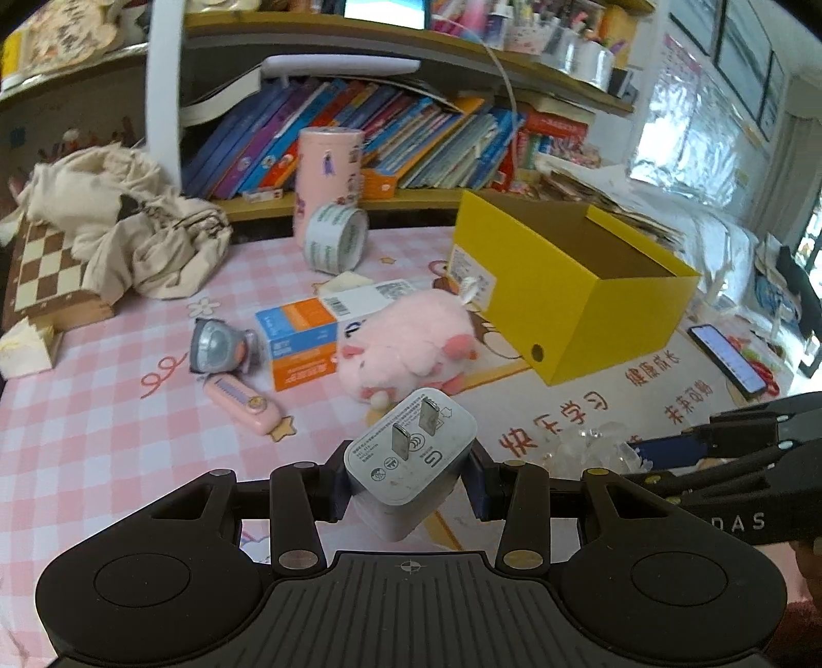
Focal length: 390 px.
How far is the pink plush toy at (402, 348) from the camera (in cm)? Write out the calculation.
True size ≈ 10.3 cm
Opposite edges: (337, 365), (475, 331)
Apparent size = sqrt((475 - 337)^2 + (365 - 331)^2) = 142 px
Depth = focal length * true size / apparent size = 390 * 10.3 / 142 = 28.3 cm
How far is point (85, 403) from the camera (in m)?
0.24
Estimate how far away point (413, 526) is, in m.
0.12
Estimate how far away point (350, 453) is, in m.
0.11
